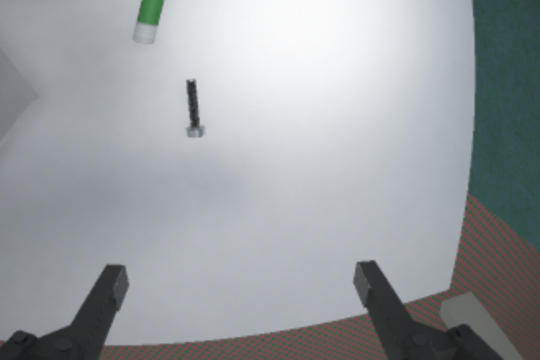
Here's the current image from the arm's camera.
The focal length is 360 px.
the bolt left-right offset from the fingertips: Left by 34 mm.
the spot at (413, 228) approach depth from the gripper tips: 183 mm.
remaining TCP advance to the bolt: 161 mm.
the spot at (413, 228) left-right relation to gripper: Right.
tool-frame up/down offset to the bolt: Up by 25 mm.
